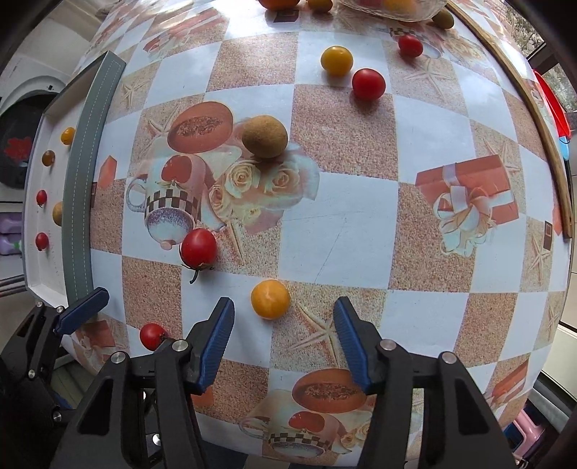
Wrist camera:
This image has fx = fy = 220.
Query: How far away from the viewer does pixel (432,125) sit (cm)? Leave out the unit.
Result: 10.6
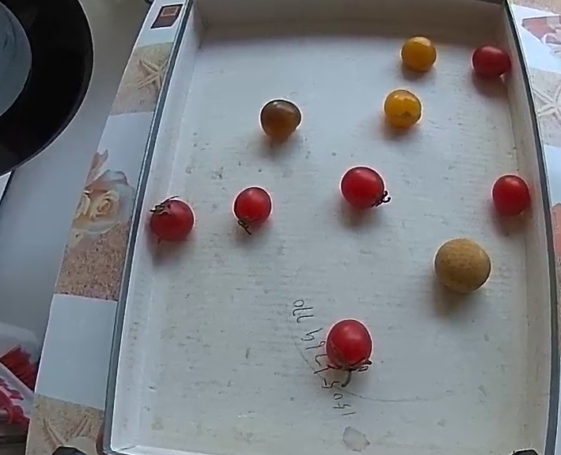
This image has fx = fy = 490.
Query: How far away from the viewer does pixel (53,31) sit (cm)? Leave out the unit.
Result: 54.0
